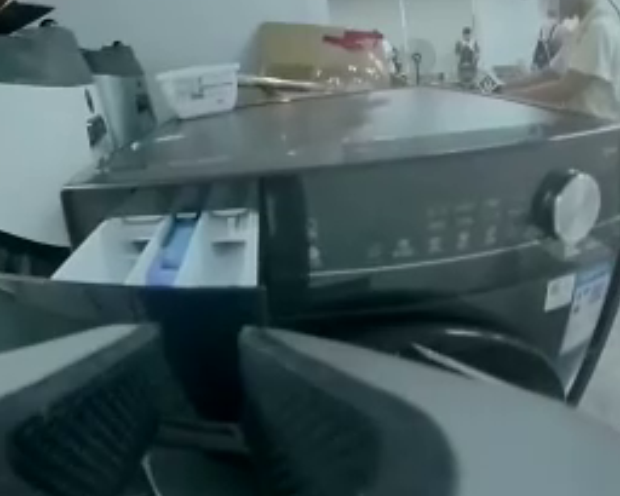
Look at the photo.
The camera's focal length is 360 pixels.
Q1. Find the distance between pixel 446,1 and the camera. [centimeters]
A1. About 465.4 centimeters.

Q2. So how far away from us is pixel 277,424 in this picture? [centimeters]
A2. About 9.8 centimeters.

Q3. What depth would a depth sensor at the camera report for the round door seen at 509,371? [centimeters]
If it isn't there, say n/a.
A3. About 37.0 centimeters.

